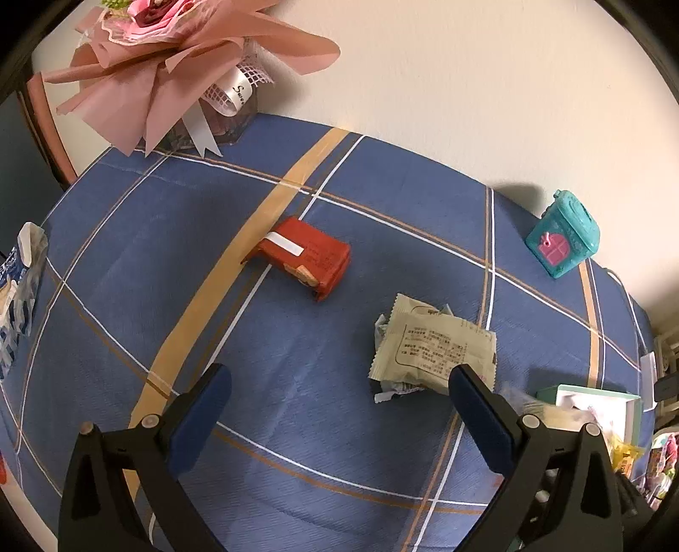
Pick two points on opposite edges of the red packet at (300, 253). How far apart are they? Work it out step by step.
Actual size ~ 4.4 cm
Endpoints: (289, 274), (315, 227)
Apparent size = sqrt((315 - 289)**2 + (274 - 227)**2) = 54 px
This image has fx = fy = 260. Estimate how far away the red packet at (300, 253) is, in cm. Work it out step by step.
Depth = focal length * actual size / apparent size = 260 * 4.4 / 54 = 21.2 cm
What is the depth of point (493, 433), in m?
0.07
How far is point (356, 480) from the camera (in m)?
0.15
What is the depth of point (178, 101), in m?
0.15
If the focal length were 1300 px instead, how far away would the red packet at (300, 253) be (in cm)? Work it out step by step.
Depth = focal length * actual size / apparent size = 1300 * 4.4 / 54 = 105.9 cm
